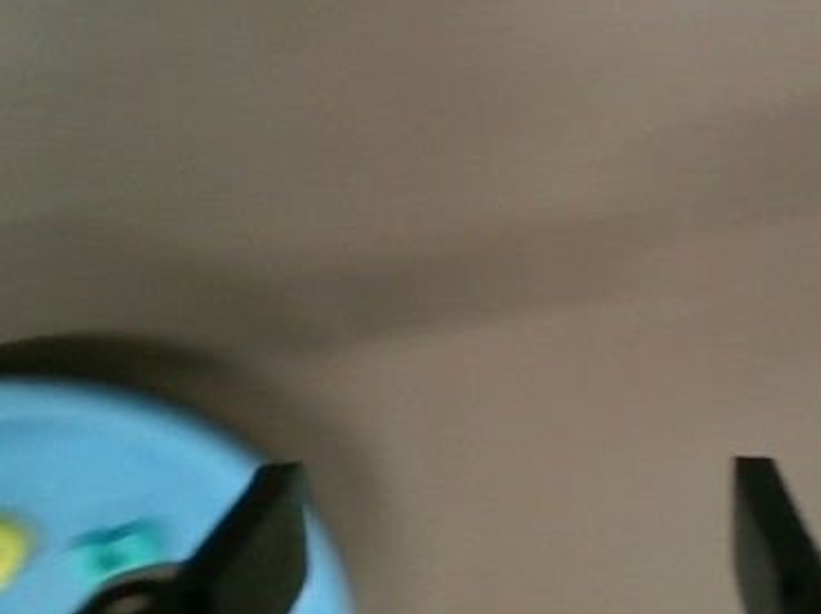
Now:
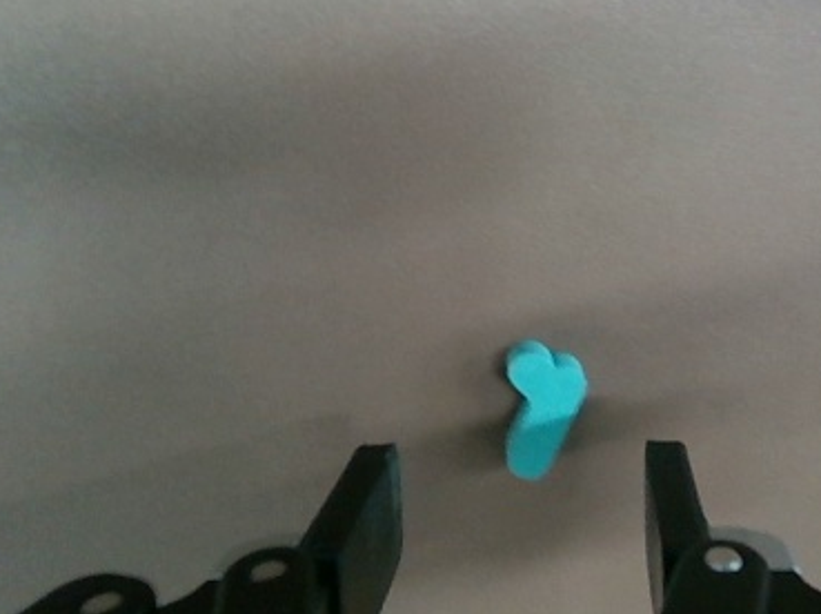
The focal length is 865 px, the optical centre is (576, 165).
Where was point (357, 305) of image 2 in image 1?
out of view
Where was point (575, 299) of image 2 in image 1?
out of view
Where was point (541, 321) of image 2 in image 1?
out of view
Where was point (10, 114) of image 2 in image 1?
out of view
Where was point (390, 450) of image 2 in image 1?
on the gripper
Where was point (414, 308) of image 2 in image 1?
out of view
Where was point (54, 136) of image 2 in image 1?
out of view
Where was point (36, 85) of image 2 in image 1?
out of view
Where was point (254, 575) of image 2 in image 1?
on the gripper
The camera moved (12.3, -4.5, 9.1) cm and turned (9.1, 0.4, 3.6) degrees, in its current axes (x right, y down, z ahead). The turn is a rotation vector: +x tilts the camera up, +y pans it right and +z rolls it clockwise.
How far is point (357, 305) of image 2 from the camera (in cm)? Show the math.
Same point in image 1: out of view, so can't triangulate
Depth by eye ≈ 17.2 cm
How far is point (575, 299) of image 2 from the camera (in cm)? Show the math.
Same point in image 1: out of view, so can't triangulate
Depth by eye ≈ 17.8 cm
